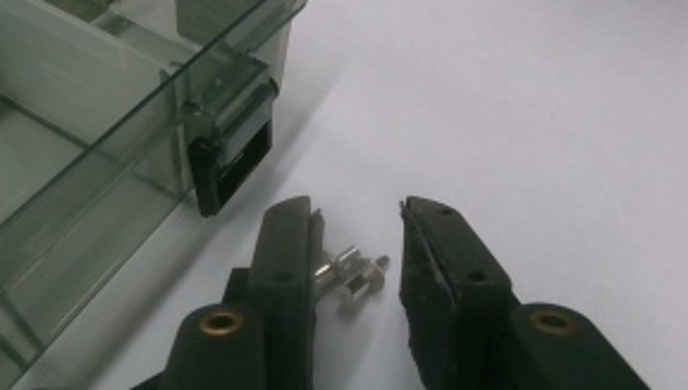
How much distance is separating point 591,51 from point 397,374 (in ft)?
0.494

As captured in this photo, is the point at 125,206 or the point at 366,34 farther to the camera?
the point at 366,34

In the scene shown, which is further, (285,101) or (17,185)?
(285,101)

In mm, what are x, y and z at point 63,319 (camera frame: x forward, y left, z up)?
(97, 55, -24)

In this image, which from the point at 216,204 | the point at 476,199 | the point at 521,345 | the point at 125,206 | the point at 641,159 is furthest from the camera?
the point at 641,159

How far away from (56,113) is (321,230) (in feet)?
0.234

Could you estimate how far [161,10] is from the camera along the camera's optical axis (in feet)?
0.494

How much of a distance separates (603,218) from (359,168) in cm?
7.0

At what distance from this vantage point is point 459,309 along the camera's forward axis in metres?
0.064

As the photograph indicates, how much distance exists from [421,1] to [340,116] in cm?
7.3

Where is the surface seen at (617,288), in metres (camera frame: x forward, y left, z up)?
(0.137, -0.070, -0.024)

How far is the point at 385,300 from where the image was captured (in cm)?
12.0

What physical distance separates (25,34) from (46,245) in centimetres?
5.5

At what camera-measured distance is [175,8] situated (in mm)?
147

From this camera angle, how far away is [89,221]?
8.6 centimetres

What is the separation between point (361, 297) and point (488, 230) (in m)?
0.042

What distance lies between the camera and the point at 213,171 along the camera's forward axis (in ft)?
0.351

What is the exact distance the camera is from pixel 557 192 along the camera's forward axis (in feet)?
0.501

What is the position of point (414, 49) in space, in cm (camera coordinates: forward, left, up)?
(17.9, -2.4, 5.0)

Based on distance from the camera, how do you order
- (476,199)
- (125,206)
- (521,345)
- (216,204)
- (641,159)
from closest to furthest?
(521,345) → (125,206) → (216,204) → (476,199) → (641,159)

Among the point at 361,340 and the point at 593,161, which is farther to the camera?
the point at 593,161

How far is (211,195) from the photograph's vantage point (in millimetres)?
113

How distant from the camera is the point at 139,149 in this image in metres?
0.090
